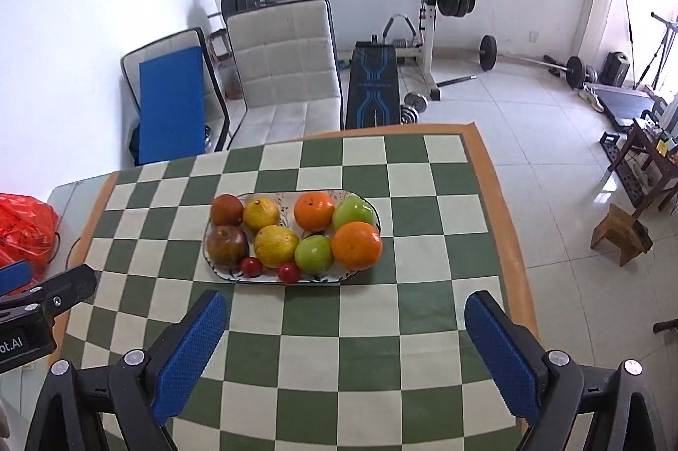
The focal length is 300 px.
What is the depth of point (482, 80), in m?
1.95
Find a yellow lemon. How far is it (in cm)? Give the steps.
Location: (274, 243)
Opposite edges: (269, 267), (280, 226)
Span in pixels = √((280 − 269)² + (267 − 226)²) = 42 px
True span ≈ 5.9 cm
Depth = focal length × true span ÷ span in pixels = 300 × 5.9 ÷ 42 = 42.1 cm
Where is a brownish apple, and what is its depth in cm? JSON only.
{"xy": [228, 245], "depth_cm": 40.3}
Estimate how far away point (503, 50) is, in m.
2.06
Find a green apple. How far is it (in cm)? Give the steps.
Location: (312, 252)
Opposite edges: (294, 259), (331, 250)
Span in pixels = √((331 − 294)² + (259 − 250)²) = 38 px
True span ≈ 5.0 cm
Depth = focal length × true span ÷ span in pixels = 300 × 5.0 ÷ 38 = 39.5 cm
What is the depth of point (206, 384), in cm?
34.4
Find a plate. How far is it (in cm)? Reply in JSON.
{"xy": [285, 201], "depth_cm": 49.2}
